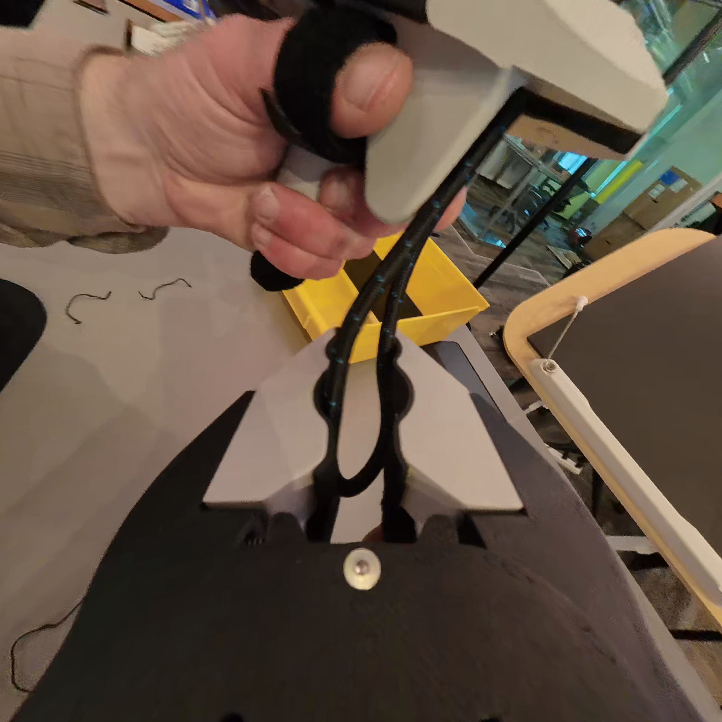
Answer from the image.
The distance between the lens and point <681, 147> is 385 centimetres.
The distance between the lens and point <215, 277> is 41 centimetres.
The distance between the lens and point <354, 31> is 8 centimetres.
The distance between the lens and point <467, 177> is 9 centimetres.
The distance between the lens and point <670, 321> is 29 centimetres.
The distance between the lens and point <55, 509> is 21 centimetres.
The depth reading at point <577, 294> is 32 centimetres.
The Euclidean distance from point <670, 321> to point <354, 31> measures 37 centimetres.
